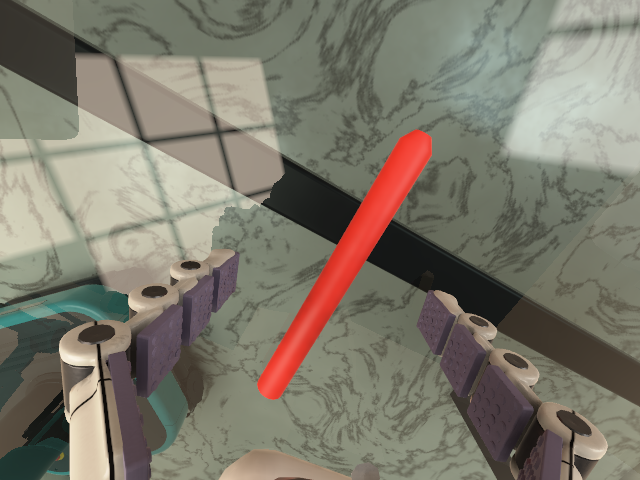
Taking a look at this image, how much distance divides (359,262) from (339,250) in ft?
0.036

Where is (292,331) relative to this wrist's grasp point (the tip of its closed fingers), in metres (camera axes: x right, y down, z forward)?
(-0.020, 0.020, 0.005)

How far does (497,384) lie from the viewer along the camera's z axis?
0.306 feet

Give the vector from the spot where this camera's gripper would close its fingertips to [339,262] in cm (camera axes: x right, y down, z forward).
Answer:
(0.4, -1.7, -0.9)

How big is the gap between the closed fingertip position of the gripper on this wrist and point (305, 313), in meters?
0.016

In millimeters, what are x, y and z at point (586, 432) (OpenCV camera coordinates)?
(70, 51, 77)

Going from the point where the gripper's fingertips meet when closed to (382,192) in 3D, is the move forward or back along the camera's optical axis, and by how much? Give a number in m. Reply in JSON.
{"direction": "back", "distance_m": 0.019}

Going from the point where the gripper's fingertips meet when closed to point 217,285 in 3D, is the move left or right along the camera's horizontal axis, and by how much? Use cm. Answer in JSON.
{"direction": "left", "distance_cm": 5.0}

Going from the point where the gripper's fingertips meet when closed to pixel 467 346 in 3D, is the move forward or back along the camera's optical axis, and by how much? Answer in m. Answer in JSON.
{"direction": "back", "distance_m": 0.035}

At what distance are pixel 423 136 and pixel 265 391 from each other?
0.151 meters

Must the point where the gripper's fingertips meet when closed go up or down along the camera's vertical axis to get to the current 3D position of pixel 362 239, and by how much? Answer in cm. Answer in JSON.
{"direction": "up", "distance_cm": 2.8}

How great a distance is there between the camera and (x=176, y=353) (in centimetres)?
9.8

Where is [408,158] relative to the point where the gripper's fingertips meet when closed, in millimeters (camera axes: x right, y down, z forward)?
(32, -62, -25)

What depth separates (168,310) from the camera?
93mm

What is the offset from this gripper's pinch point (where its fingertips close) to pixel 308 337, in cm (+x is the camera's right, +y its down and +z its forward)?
(-1.1, 2.2, 0.2)

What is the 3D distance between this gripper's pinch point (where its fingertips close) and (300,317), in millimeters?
19

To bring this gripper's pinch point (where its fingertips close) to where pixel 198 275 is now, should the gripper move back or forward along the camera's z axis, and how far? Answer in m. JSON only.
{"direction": "back", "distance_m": 0.030}

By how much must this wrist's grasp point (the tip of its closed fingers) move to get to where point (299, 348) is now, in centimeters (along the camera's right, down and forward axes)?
(-1.6, 2.8, 0.4)

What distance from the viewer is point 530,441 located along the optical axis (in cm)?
8.4
